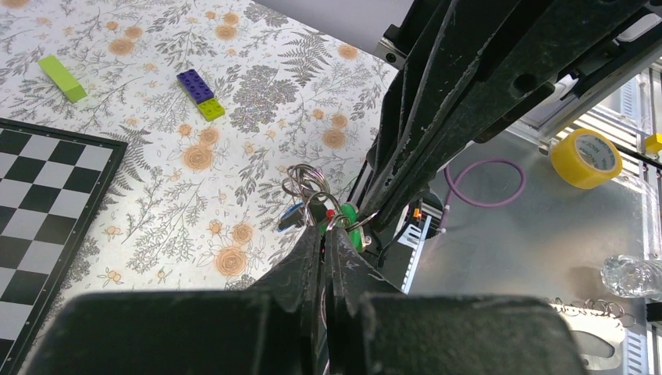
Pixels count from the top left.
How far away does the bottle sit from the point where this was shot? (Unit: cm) 49.6 centimeters.
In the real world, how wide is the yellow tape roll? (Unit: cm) 11.4 centimeters.
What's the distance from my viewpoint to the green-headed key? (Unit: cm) 15.3 centimeters.
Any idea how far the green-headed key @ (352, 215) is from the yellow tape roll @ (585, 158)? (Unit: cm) 65.1 centimeters.
